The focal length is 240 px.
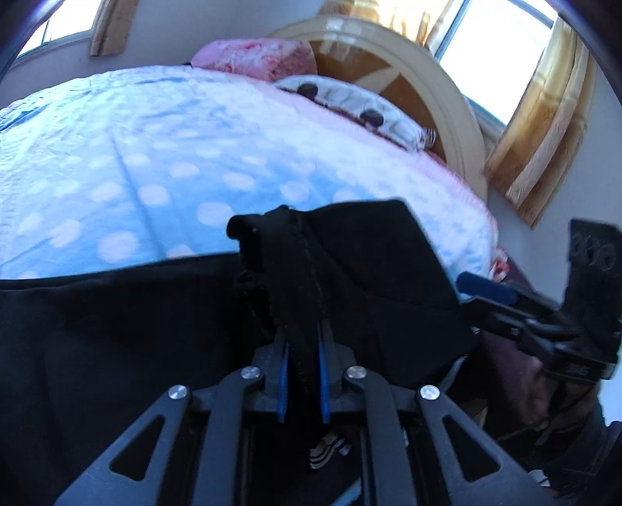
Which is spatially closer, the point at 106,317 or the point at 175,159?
the point at 106,317

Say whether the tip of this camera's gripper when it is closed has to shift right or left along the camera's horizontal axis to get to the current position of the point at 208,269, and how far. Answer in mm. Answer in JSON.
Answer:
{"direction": "left", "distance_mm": 59}

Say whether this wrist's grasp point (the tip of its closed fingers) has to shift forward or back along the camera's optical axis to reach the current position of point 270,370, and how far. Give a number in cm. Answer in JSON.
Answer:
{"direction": "back", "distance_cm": 5.1}

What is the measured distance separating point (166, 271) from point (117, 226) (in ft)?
0.221

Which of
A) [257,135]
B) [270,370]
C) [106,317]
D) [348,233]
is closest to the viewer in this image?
[270,370]

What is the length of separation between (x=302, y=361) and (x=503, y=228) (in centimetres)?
111.5

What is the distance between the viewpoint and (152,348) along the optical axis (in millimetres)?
106

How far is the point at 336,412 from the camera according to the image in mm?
64

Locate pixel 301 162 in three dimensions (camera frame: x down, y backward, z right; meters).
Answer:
(-0.136, -0.290, -0.002)

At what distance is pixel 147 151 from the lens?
208 millimetres

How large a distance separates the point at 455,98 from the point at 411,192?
0.817 m

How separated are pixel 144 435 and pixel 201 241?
13.9 cm

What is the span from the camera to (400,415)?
62 millimetres

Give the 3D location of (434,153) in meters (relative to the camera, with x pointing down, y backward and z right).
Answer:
(-0.471, -0.796, 0.547)

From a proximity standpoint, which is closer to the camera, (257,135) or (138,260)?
(138,260)

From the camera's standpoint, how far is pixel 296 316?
10.9cm

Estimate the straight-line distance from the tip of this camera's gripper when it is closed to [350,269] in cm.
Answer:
5.6

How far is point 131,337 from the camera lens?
10.3cm

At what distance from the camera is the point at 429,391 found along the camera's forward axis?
0.062 metres

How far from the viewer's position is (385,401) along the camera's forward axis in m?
0.061

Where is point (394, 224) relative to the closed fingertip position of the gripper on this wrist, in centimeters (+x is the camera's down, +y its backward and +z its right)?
(-7.0, -6.0, 7.8)

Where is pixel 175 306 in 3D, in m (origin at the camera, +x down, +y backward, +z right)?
(0.023, -0.124, -0.075)

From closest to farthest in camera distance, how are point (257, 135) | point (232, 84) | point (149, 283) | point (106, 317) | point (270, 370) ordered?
1. point (270, 370)
2. point (106, 317)
3. point (149, 283)
4. point (257, 135)
5. point (232, 84)

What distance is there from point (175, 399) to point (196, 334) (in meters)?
0.063

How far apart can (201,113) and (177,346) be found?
397mm

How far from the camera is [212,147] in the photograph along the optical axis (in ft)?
0.844

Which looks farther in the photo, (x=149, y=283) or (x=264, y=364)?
(x=149, y=283)
